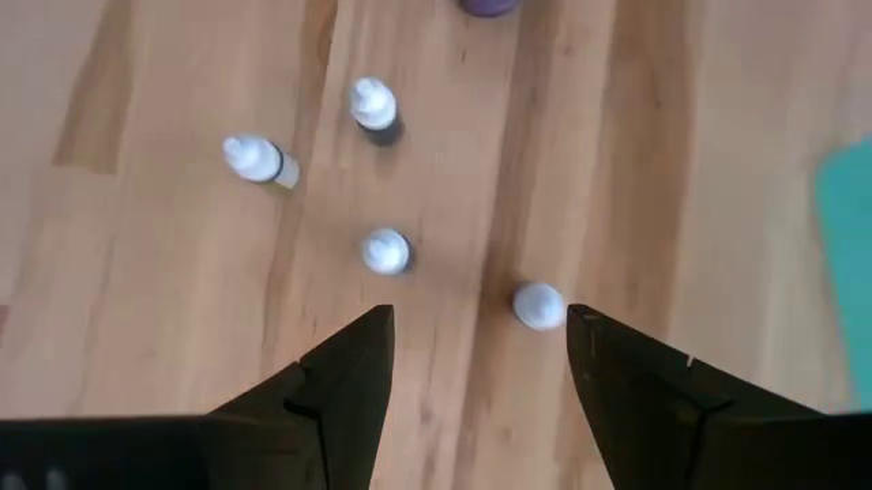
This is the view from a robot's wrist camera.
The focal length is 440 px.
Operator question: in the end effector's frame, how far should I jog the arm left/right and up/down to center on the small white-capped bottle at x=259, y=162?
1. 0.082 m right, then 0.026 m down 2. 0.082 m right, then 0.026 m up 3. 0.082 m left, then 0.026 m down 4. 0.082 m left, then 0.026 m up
4
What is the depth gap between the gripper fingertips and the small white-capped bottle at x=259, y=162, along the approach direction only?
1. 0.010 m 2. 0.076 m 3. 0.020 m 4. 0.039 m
2
